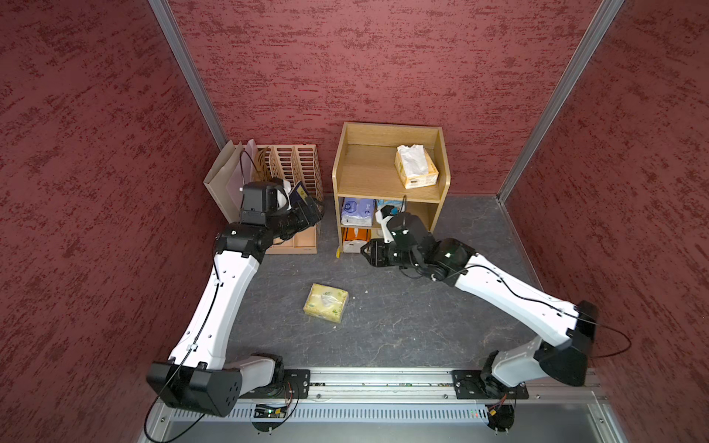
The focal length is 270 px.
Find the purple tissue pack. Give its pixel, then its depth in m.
(355, 211), 0.869 m
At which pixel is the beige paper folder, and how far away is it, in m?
(227, 164), 0.899 m
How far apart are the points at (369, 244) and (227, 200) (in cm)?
52.8
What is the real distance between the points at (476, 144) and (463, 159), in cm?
8.0
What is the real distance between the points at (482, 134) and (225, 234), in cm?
95.8
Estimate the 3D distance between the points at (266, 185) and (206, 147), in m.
0.589
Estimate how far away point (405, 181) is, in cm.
78.7
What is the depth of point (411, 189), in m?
0.799
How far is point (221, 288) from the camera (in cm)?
43.6
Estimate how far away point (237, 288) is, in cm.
44.9
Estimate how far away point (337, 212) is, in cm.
85.7
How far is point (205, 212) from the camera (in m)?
0.945
